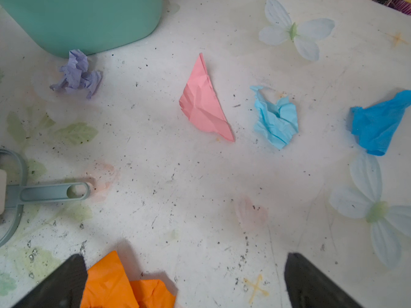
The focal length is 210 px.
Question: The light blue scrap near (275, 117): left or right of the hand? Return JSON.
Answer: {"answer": "right"}

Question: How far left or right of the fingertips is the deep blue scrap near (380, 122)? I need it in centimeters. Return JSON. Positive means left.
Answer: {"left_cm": -23.8}

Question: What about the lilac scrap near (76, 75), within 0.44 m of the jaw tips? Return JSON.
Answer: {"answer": true}

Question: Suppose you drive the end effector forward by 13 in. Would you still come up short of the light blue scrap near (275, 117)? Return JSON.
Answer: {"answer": false}

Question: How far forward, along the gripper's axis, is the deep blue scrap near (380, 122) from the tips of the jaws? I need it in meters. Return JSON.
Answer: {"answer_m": 0.170}

